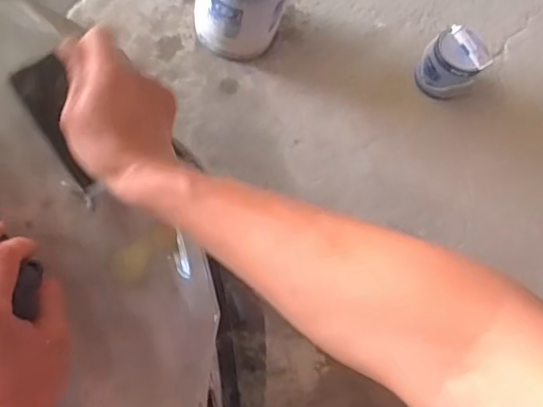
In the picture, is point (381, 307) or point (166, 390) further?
point (166, 390)

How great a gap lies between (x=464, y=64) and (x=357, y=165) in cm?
45.9

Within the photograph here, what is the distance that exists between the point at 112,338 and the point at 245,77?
4.538 feet

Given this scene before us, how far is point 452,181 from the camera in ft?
5.69

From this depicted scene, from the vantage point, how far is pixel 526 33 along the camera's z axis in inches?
77.46

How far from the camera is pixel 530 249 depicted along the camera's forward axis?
1.72 m

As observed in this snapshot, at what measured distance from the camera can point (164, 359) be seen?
43.2 cm

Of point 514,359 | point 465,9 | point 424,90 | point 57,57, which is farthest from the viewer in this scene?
point 465,9

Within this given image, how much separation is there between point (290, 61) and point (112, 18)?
0.61 metres

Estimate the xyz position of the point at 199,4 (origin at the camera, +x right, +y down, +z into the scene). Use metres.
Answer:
(-0.231, -0.636, 1.659)

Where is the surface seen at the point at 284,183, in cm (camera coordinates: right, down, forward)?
(3.4, -5.9, 152.4)

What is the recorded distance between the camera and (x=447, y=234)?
1682 mm

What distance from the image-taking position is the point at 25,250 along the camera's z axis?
0.36 metres

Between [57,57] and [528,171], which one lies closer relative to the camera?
[57,57]

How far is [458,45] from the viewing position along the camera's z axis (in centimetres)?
166.1

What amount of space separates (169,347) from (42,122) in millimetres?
215

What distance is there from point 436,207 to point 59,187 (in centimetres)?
144.0

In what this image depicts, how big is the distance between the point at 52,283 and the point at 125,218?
101 mm

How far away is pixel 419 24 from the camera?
192.1 centimetres

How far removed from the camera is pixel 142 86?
0.41 m

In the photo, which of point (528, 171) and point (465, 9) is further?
point (465, 9)

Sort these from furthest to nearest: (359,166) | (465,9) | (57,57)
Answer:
(465,9)
(359,166)
(57,57)

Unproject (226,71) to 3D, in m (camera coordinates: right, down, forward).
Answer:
(-0.145, -0.427, 1.698)
